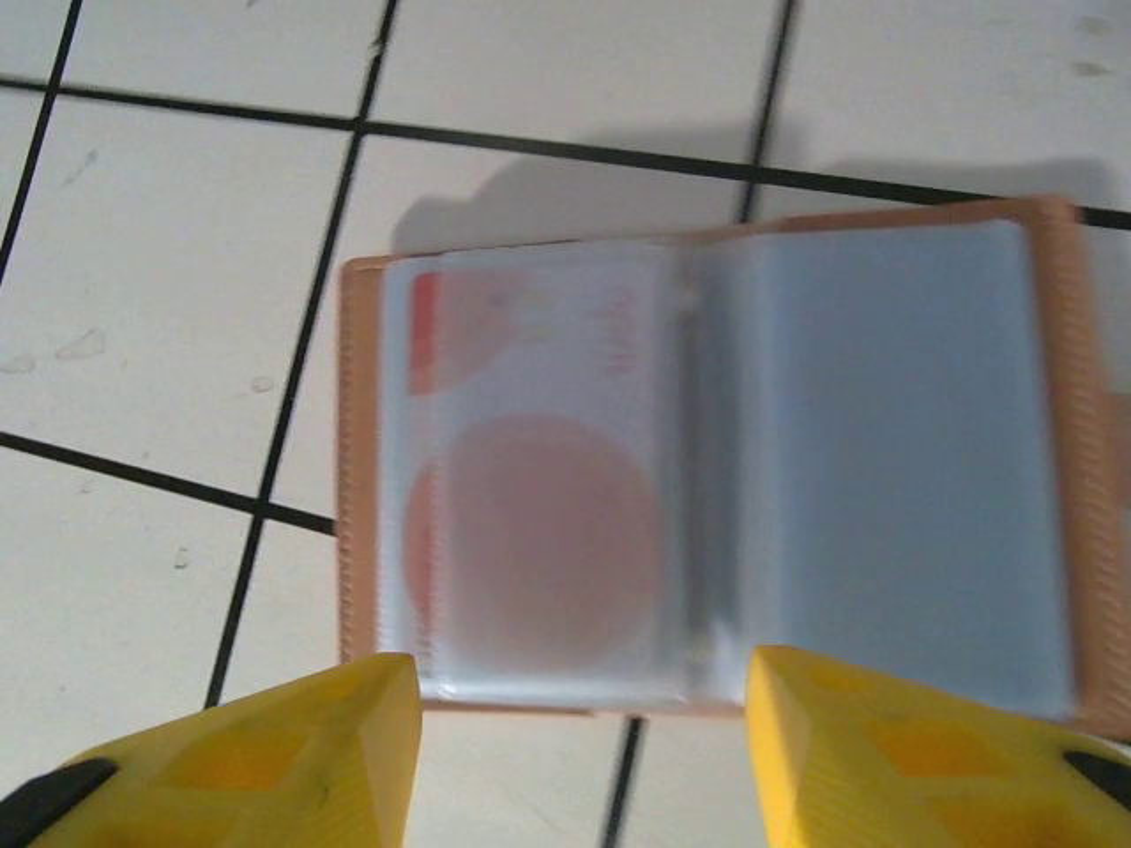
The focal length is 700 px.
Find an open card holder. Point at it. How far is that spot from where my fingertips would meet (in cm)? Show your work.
Where the fingertips would meet: pixel (580, 688), depth ≈ 9.3 cm
Open card holder: pixel (707, 460), depth ≈ 14.6 cm
Forward = object depth − fingertip depth = 14.6 − 9.3 = 5.3 cm
Right of the fingertips ≈ 2.8 cm
Down from the fingertips ≈ -2.8 cm
Total distance = √(forward² + right² + down²) = √(5.3² + 2.8² + (-2.8)²) = 6.6 cm
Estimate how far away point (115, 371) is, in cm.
18.4
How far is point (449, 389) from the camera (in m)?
0.152
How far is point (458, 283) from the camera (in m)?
0.154
